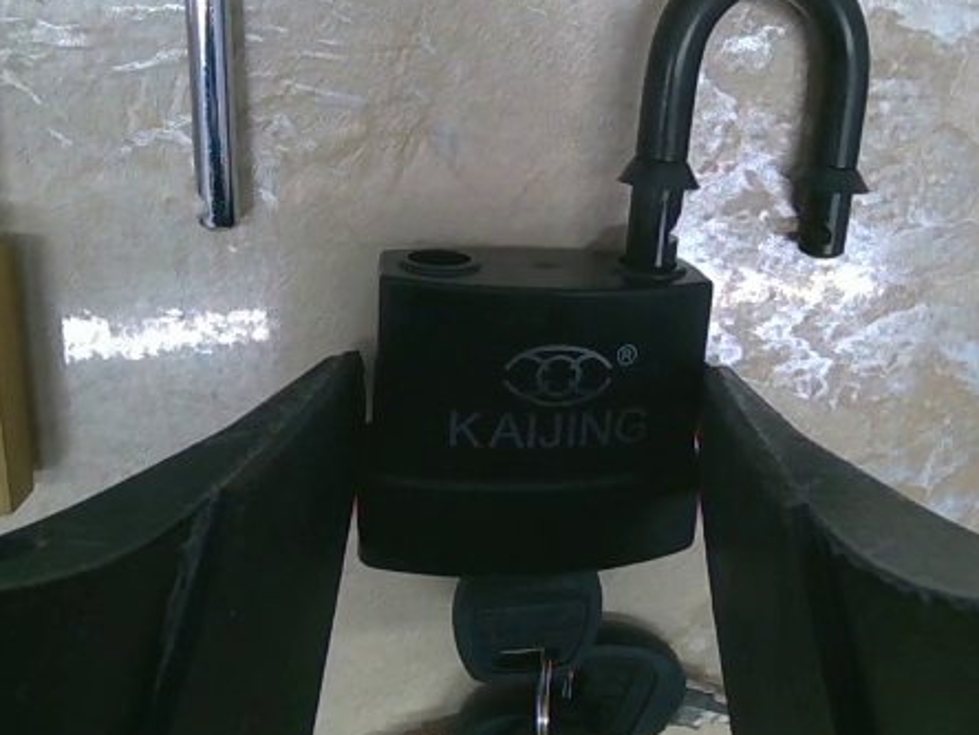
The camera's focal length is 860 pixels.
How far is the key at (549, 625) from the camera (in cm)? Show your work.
Actual size ≈ 2.6 cm
Edge pixels: (455, 631), (601, 623)
Size in the image = √((601 − 455)² + (631 − 623)²) = 146 px
Depth = focal length × actual size ÷ size in the image = 860 × 2.6 ÷ 146 = 15.3 cm
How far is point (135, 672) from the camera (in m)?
0.07
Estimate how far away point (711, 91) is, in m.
0.15
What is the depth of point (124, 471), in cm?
15.2
